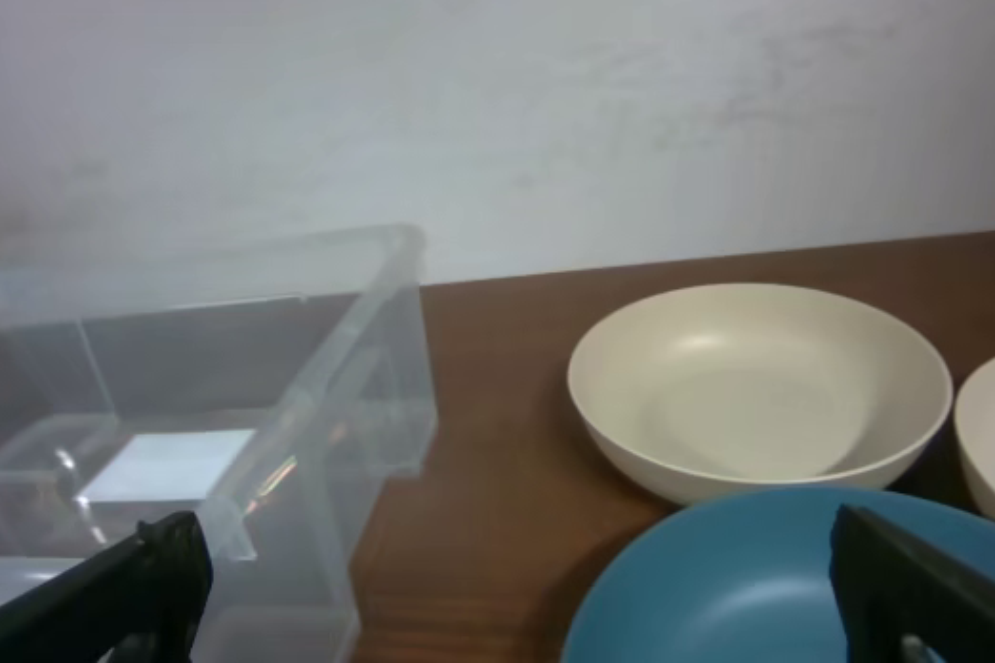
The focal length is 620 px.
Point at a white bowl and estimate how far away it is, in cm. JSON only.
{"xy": [753, 387], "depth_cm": 40.3}
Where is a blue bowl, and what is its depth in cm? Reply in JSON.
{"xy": [711, 593], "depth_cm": 26.2}
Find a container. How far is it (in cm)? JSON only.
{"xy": [136, 389], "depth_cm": 47.8}
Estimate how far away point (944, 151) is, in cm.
53.3
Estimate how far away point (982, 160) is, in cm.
53.2
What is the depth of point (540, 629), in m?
0.279
